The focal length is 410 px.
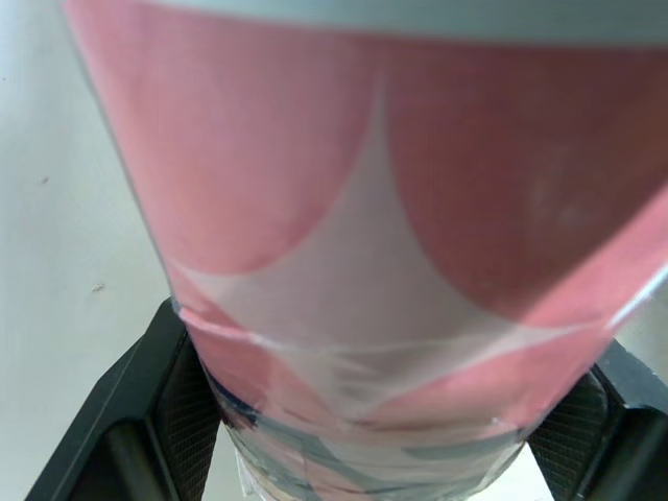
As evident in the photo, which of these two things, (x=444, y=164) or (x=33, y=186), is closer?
(x=444, y=164)

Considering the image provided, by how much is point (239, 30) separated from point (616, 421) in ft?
0.251

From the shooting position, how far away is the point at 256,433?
65 mm

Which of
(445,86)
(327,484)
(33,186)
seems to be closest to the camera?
(445,86)

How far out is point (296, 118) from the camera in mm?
47

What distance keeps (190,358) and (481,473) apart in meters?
0.054

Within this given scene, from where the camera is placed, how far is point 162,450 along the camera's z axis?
0.201 ft

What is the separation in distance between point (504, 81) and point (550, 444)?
0.062 m

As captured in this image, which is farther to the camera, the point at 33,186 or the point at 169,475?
the point at 33,186

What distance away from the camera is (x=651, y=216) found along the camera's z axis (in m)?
0.061

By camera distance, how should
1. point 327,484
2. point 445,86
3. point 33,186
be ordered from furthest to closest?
point 33,186 > point 327,484 > point 445,86

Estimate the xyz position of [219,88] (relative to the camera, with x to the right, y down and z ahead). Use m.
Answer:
(-0.014, -0.020, 0.050)

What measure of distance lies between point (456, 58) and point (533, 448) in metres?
0.075

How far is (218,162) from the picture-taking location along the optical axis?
53mm

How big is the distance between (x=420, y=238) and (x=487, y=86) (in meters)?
0.019

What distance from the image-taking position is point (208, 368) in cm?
6.6

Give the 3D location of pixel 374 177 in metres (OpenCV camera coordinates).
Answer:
(0.005, -0.008, 0.047)

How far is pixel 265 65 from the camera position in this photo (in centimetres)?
4.8

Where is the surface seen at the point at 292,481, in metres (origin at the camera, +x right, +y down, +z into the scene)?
(-0.007, 0.040, 0.070)

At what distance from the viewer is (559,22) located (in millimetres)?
51

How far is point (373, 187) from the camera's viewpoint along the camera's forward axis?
0.047m

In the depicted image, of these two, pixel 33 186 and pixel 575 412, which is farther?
pixel 33 186

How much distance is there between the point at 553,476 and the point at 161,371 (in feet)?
0.226
